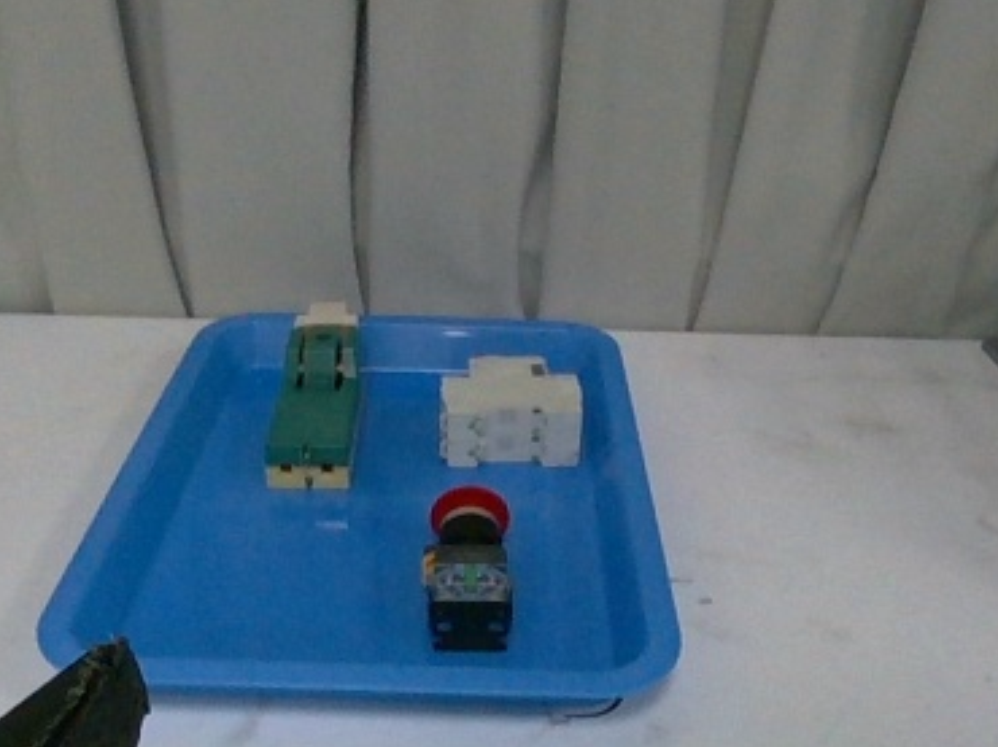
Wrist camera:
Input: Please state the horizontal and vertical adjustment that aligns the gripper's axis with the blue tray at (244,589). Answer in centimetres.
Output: Aligning the claw with the blue tray at (244,589) in the end effector's frame takes 11.0 cm left and 24.7 cm down.
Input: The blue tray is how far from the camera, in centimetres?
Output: The distance from the camera to the blue tray is 50.3 cm.
